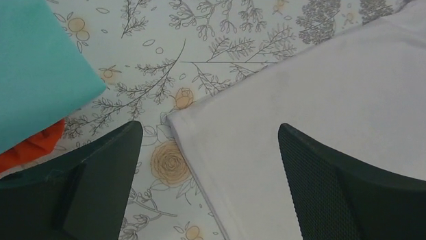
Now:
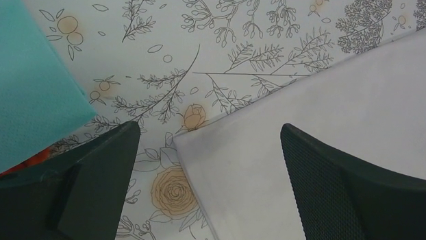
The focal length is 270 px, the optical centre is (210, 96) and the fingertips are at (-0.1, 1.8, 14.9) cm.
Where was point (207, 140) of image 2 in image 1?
[196, 117]
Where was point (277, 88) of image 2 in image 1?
[251, 73]
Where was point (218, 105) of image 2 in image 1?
[203, 88]
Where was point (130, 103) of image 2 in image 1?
[130, 88]
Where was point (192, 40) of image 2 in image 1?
[179, 36]
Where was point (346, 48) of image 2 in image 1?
[306, 40]
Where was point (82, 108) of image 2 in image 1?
[96, 84]
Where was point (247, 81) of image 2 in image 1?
[226, 68]
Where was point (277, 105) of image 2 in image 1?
[253, 87]
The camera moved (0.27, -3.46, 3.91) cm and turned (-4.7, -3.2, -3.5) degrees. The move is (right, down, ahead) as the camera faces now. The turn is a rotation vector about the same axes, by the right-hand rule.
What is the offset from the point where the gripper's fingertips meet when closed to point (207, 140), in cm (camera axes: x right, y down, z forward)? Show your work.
Same point in image 1: (196, 117)
Lens distortion: small
Corrected for the turn = (196, 117) rotated by (4.7, 3.2, 3.5) degrees = (211, 94)
Parallax in y = 94 - 140 = -46 px
Pixels from centre = 94 - 96 = -2 px
Depth = (focal length * move down - pixels from centre * move ahead) / parallax = (270 * (-3.46) - (-2) * 3.91) / (-46) = (-934.2 - (-7.82)) / (-46) = -926.38 / (-46) = 20.1 cm
Right of the camera = (x - centre x) * depth / focal length = (207 - 210) * 20.1 / 270 = -0.2 cm
Down from the camera = (y - centre y) * depth / focal length = (140 - 96) * 20.1 / 270 = 3.3 cm
From the fingertips = (right, down, depth) - fingertips = (-0.2, 3.3, 20.1) - (-0.1, 1.8, 14.9) = (-0.1, 1.5, 5.2) cm
If I closed now, would that point be between the fingertips? no
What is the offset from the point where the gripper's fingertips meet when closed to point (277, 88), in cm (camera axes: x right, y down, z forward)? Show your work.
Same point in image 1: (251, 73)
Lens distortion: small
Corrected for the turn = (251, 73) rotated by (4.7, 3.2, 3.5) degrees = (269, 53)
Parallax in y = 53 - 88 = -35 px
Pixels from centre = 53 - 96 = -43 px
Depth = (focal length * move down - pixels from centre * move ahead) / parallax = (270 * (-3.46) - (-43) * 3.91) / (-35) = (-934.2 - (-168.13)) / (-35) = -766.07 / (-35) = 21.9 cm
Right of the camera = (x - centre x) * depth / focal length = (277 - 210) * 21.9 / 270 = 5.4 cm
Down from the camera = (y - centre y) * depth / focal length = (88 - 96) * 21.9 / 270 = -0.6 cm
From the fingertips = (right, down, depth) - fingertips = (5.4, -0.6, 21.9) - (-0.1, 1.8, 14.9) = (5.5, -2.4, 7.0) cm
If I closed now, would that point be between the fingertips? no
